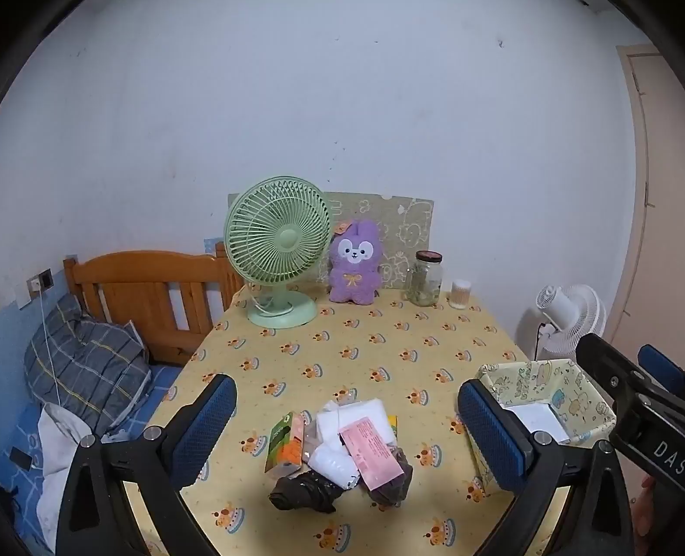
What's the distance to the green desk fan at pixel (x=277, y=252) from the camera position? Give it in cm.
From the lens, the green desk fan at pixel (x=277, y=252) is about 47.0 centimetres away.
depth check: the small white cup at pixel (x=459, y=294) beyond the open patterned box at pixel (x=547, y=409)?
yes
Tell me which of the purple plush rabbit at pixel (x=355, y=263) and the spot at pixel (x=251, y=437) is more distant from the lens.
Seen from the camera, of the purple plush rabbit at pixel (x=355, y=263) and the spot at pixel (x=251, y=437) the further one is the purple plush rabbit at pixel (x=355, y=263).
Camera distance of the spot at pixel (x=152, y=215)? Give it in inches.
The range from the camera to the spot at pixel (x=152, y=215) is 27.9 inches.
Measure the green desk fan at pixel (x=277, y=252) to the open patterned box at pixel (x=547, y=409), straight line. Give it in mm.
The vector from the green desk fan at pixel (x=277, y=252) to the open patterned box at pixel (x=547, y=409) has a length of 554 millimetres.
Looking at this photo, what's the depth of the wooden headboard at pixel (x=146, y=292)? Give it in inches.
Measured from the camera, the wooden headboard at pixel (x=146, y=292) is 30.3 inches away.
